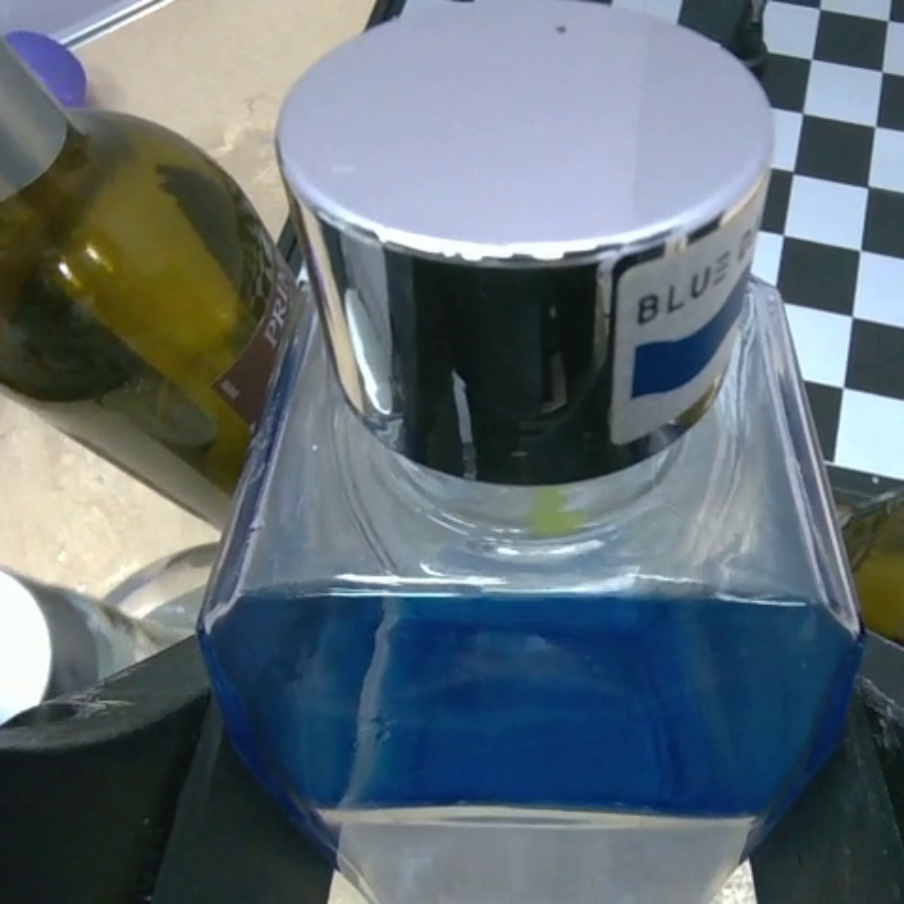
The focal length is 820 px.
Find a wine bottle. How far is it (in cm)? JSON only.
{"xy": [112, 287], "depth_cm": 16.7}
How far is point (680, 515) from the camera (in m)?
0.077
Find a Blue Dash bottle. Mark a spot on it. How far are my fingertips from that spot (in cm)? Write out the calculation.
Where the fingertips would meet: at (535, 608), depth ≈ 14.8 cm
Blue Dash bottle: at (528, 626), depth ≈ 7.2 cm
Ahead = object depth − fingertip depth = 7.2 − 14.8 = -7.6 cm
Right of the fingertips ≈ 0.0 cm
Down from the fingertips ≈ -1.2 cm
Distance = √(ahead² + right² + down²) = √((-7.6)² + 0.0² + (-1.2)²) = 7.7 cm
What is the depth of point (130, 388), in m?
0.183
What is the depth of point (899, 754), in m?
0.065
